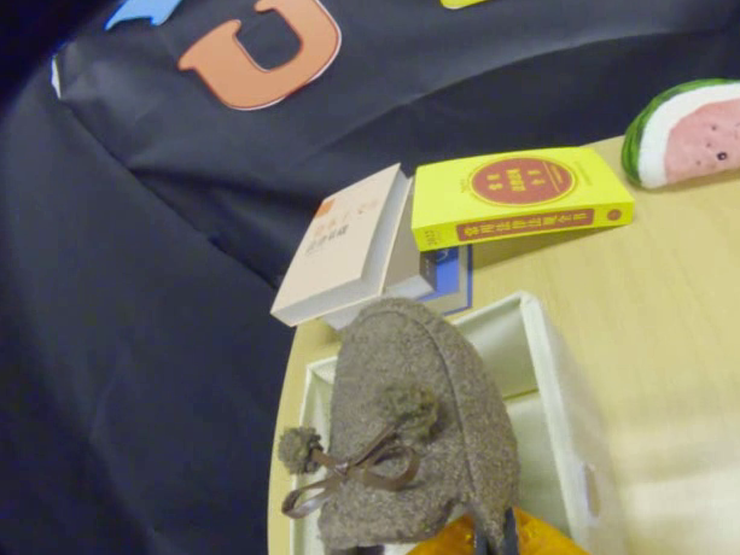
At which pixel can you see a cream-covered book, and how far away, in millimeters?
(339,245), 556 millimeters

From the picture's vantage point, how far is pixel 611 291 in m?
0.360

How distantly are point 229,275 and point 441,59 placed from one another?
740 millimetres

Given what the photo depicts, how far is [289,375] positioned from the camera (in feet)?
2.024

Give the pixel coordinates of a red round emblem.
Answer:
(520, 194)

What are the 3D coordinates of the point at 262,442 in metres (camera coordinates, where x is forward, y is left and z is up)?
(0.916, 0.318, -0.459)

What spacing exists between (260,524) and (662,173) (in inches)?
47.04

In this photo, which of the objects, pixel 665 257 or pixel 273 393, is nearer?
pixel 665 257

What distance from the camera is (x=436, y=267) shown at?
51.9cm

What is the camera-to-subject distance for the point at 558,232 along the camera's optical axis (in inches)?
18.49

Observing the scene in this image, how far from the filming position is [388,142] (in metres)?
0.764

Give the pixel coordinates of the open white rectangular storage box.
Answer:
(563, 408)

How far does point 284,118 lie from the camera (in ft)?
2.462

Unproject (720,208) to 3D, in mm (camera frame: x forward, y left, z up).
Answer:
(332, -411, 127)

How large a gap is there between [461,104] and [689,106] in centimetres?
42.6

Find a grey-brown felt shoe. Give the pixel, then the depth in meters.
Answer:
[418, 432], 0.135 meters

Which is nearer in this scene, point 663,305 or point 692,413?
point 692,413

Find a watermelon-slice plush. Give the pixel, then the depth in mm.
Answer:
(714, 130), 310 mm

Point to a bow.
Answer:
[357,466]

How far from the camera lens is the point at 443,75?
2.078 ft

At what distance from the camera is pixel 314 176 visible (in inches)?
33.51

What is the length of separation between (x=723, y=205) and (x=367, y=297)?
478 mm

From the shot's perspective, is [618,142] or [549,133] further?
[549,133]
